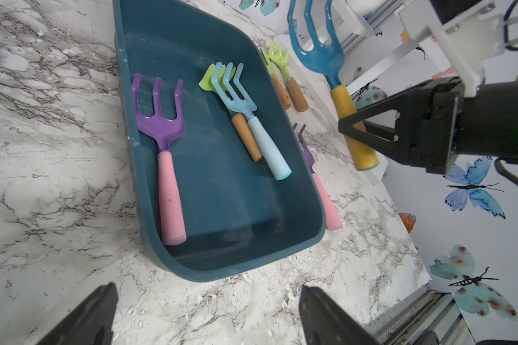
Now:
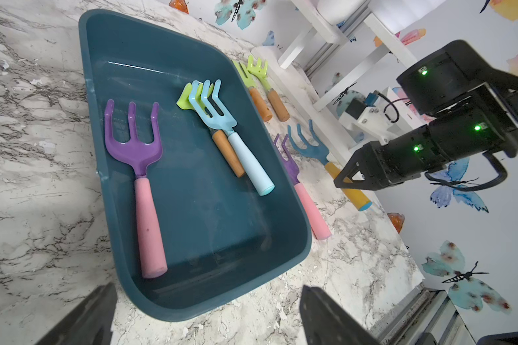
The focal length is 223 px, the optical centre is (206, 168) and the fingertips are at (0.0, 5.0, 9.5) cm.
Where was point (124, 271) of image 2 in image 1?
[151, 231]
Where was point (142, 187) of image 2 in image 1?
[165, 160]
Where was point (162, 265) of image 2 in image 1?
[182, 234]
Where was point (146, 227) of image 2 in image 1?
[168, 198]
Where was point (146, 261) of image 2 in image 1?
[167, 229]
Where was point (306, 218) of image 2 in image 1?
[321, 205]
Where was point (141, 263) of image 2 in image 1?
[162, 231]
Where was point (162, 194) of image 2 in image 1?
[182, 170]
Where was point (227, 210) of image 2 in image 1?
[243, 192]
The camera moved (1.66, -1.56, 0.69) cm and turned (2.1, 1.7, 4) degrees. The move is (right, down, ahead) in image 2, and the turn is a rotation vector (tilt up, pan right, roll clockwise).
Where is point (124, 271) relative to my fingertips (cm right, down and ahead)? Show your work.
In image 1: (151, 231)
Lens distortion: small, but non-square pixels can throw off triangulation
Depth by eye: about 16.2 cm
Right of the camera: about -6.0 cm
Down from the camera: about 7.0 cm
From the fingertips = (right, down, depth) - fingertips = (-6.0, 7.0, 16.2) - (0.0, 5.0, 9.5) = (-6.0, 2.0, 6.7) cm
Between the fingers? no
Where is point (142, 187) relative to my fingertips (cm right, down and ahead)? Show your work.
In image 1: (165, 160)
Lens distortion: small
Without the rotation = (165, 160) rotated by (-2.1, -1.7, -4) degrees = (158, 171)
Shift in x = 158 - 142 = 16 px
Pixels from centre = 158 - 206 = -48 px
Depth = (focal length * move right - pixels from centre * move ahead) / shift = (223 * 1.66 - (-48) * 0.69) / 16 = (370.18 - (-33.12)) / 16 = 403.3 / 16 = 25.2 cm
Right of the camera: about -7.3 cm
Down from the camera: about 2.0 cm
From the fingertips = (right, down, depth) - fingertips = (-7.3, 2.0, 25.2) - (0.0, 5.0, 9.5) = (-7.3, -3.0, 15.7) cm
Between the fingers? no
